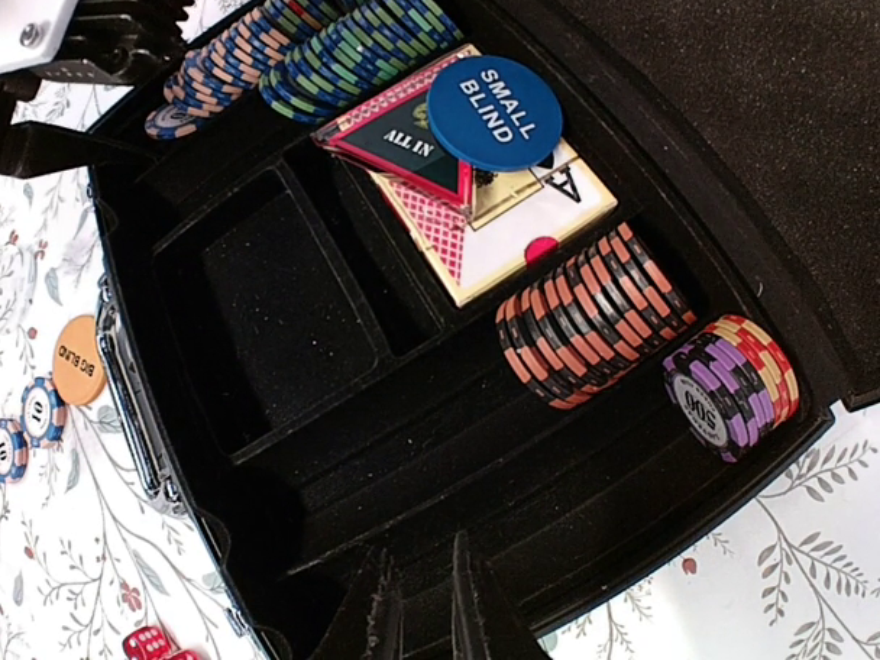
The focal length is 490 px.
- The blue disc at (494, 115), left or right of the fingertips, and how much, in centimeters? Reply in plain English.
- The left-right offset of the blue disc at (494, 115) with respect to the end effector is 2.5 cm to the right.
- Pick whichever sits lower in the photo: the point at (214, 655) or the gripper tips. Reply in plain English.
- In the photo, the point at (214, 655) appears lower than the gripper tips.
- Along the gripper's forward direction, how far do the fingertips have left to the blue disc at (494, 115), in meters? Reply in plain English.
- The remaining forward travel before the fingers are even with the blue disc at (494, 115) is 0.109 m.
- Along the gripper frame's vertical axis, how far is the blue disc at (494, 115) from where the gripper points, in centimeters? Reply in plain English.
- The up/down move of the end effector in its own frame that lines it up with the blue disc at (494, 115) is 8.0 cm up.
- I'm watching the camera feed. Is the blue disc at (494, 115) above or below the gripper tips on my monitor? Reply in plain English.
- In the image, the blue disc at (494, 115) is above the gripper tips.
